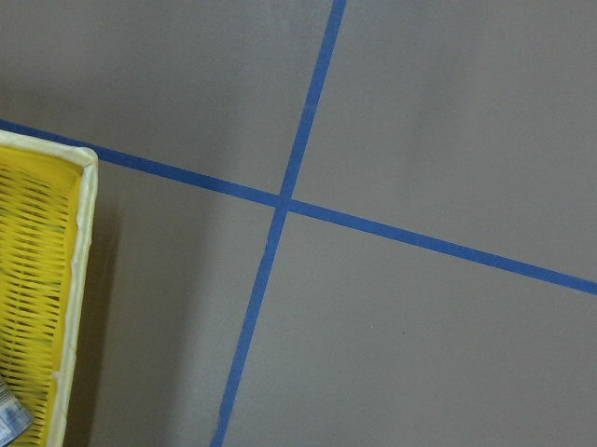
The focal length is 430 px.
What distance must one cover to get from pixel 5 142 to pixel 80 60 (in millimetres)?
109

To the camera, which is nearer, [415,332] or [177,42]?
[177,42]

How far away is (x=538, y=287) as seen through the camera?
0.368 meters

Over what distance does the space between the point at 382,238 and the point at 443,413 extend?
163 millimetres

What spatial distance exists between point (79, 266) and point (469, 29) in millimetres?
337

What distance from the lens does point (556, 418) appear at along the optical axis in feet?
1.242

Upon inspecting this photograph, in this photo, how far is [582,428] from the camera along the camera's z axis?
380 millimetres

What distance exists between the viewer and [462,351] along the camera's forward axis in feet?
1.211

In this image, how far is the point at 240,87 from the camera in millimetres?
337

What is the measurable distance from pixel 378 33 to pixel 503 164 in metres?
0.148

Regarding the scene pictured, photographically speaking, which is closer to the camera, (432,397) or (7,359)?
(7,359)

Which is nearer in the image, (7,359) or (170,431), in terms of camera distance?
(7,359)

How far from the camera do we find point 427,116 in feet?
1.142

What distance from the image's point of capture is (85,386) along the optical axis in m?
0.350

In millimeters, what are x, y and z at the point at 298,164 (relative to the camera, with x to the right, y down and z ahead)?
(-1, -46, 346)

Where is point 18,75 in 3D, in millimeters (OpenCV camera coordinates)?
(-214, -112, 327)

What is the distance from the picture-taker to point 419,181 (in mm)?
353

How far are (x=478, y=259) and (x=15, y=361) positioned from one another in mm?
372

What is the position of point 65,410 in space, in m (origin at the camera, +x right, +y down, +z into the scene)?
(-0.148, 0.120, 0.272)

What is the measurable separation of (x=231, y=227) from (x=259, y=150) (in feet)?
0.217

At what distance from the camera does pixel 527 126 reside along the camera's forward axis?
1.159 feet
